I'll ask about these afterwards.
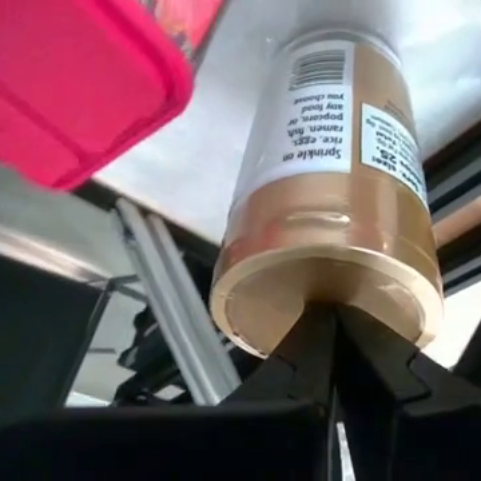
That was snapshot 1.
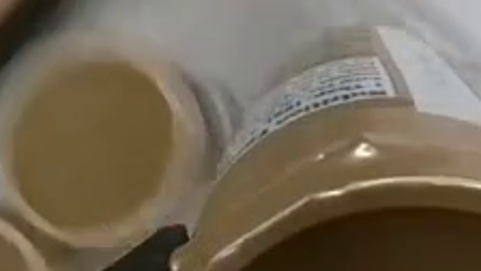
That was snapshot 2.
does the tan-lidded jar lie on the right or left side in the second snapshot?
left

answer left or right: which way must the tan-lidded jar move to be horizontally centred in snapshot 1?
left

